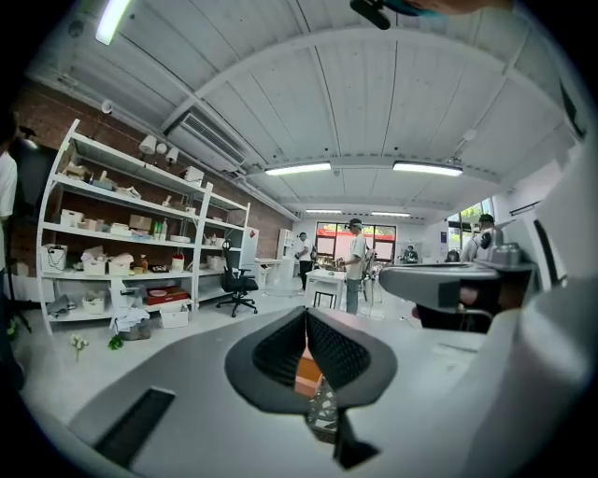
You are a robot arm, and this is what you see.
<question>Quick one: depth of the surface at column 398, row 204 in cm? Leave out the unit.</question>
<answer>348</answer>
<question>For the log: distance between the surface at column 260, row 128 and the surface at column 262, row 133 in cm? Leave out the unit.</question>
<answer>13</answer>
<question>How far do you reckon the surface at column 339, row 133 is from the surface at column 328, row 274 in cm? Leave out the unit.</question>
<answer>226</answer>
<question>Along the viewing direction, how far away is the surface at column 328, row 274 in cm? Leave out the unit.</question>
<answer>229</answer>
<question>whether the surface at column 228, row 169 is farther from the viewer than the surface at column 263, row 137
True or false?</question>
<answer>true</answer>
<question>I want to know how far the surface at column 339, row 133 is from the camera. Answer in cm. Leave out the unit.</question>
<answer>182</answer>
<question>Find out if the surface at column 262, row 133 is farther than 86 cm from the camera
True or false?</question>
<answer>true</answer>
